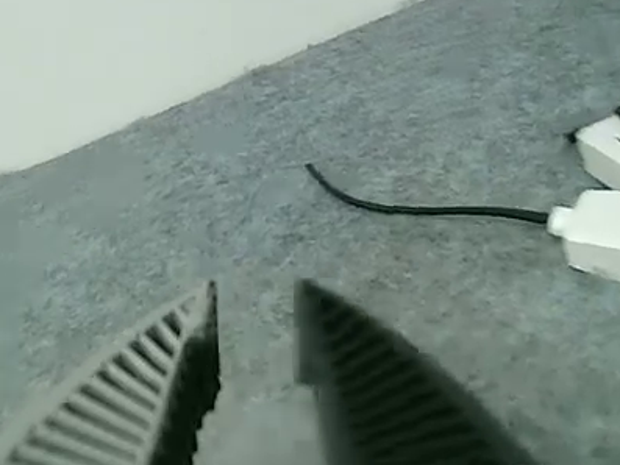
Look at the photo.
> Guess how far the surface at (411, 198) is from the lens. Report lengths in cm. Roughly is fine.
about 32 centimetres
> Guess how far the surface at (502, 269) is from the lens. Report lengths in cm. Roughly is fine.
about 28 centimetres
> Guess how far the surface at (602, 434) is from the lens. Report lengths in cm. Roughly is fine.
about 22 centimetres
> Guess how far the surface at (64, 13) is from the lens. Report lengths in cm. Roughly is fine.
about 40 centimetres
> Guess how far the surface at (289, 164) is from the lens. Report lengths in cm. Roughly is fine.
about 37 centimetres
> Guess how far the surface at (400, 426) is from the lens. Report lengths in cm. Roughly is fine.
about 9 centimetres
